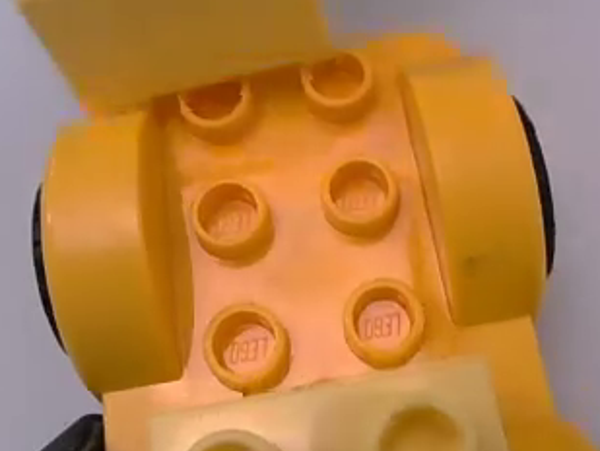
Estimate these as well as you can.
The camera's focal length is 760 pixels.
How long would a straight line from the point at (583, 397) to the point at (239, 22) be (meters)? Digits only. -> 0.068
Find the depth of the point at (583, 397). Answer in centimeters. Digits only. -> 10.4
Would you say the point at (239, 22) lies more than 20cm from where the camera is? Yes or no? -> no
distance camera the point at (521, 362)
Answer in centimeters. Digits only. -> 8.2
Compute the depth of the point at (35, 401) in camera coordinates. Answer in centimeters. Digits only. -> 12.4
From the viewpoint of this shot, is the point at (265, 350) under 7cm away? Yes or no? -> no
